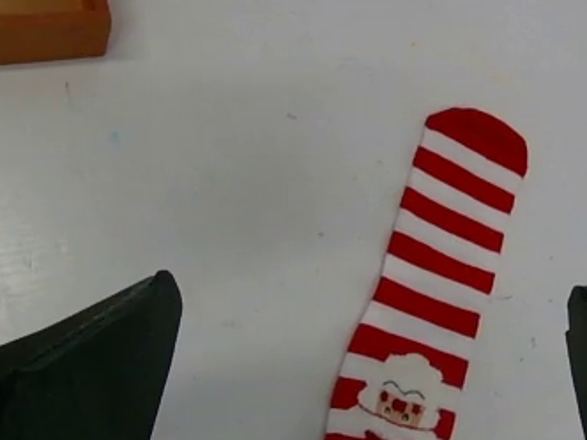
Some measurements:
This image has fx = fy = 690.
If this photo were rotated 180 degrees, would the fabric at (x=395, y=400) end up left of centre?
Yes
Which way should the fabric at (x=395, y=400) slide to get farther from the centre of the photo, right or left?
Right
